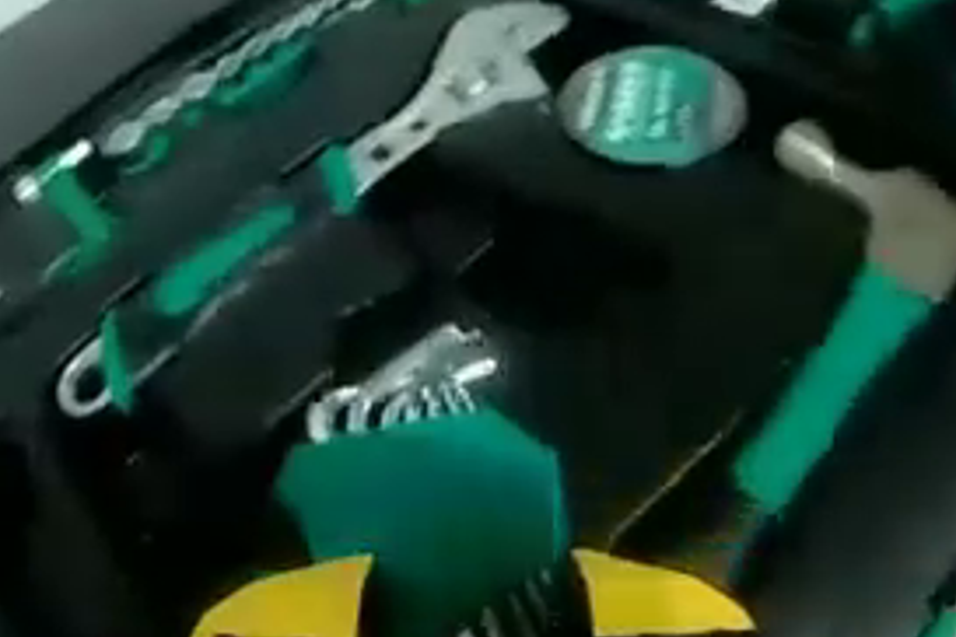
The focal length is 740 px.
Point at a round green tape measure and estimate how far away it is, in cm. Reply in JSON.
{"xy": [639, 110], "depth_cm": 20.8}
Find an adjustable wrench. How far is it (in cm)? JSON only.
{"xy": [435, 96], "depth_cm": 23.3}
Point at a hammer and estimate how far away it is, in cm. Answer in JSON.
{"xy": [880, 313], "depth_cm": 15.5}
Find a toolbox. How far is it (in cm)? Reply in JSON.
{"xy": [22, 523], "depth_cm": 15.7}
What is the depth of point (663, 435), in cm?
14.7
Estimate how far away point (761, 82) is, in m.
0.208
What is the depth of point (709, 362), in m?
0.156
